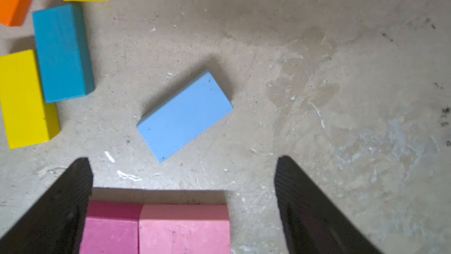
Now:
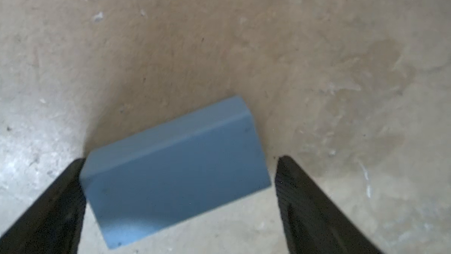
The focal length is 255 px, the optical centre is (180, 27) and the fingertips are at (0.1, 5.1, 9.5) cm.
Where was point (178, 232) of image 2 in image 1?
[203, 151]
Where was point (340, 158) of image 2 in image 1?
[298, 101]
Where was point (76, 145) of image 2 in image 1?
[144, 98]
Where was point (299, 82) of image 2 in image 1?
[264, 56]
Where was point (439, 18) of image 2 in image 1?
[344, 11]
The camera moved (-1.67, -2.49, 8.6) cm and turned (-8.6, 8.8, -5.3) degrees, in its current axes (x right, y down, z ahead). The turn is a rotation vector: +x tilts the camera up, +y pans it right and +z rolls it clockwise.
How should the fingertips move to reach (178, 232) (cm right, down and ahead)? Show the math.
Same point in image 1: (203, 151)
Lens distortion: small
Without the rotation = (203, 151) rotated by (8.6, -8.8, 5.3) degrees = (154, 106)
Parallax in y = 106 - 232 = -126 px
Pixels from centre = 106 - 27 = 79 px
Depth = (focal length · move down - pixels from centre · move ahead) / parallax = (255 · (-2.49) - 79 · 8.6) / (-126) = (-634.95 - 679.4) / (-126) = -1314.35 / (-126) = 10.4 cm
Right of the camera ≈ -0.1 cm
Down from the camera ≈ 7.8 cm
From the fingertips = (right, down, depth) - fingertips = (-0.1, 7.8, 10.4) - (0.1, 5.1, 9.5) = (-0.2, 2.7, 0.9) cm
Between the fingers? no
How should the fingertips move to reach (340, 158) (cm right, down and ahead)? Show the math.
Same point in image 1: (298, 101)
Lens distortion: small
Without the rotation = (298, 101) rotated by (8.6, -8.8, 5.3) degrees = (245, 66)
Parallax in x = 245 - 340 = -95 px
Pixels from centre = 245 - 180 = 65 px
Depth = (focal length · move right - pixels from centre · move ahead) / parallax = (255 · (-1.67) - 65 · 8.6) / (-95) = (-425.85 - 559) / (-95) = -984.85 / (-95) = 10.4 cm
Right of the camera ≈ 6.6 cm
Down from the camera ≈ 5.0 cm
From the fingertips = (right, down, depth) - fingertips = (6.6, 5.0, 10.4) - (0.1, 5.1, 9.5) = (6.5, -0.1, 0.9) cm
Between the fingers? no
